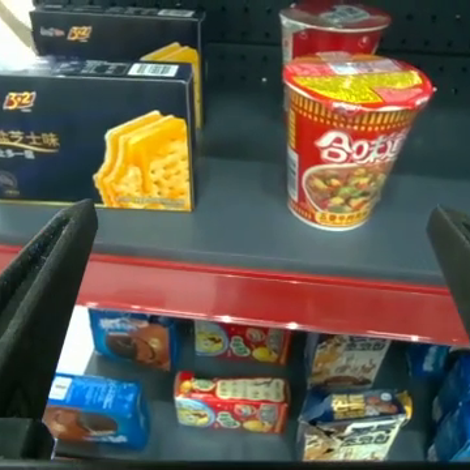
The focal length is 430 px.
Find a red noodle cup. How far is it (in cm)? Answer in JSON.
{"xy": [357, 97], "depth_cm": 24.1}
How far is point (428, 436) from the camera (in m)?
0.582
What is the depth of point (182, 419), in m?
0.575
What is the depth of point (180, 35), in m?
0.372
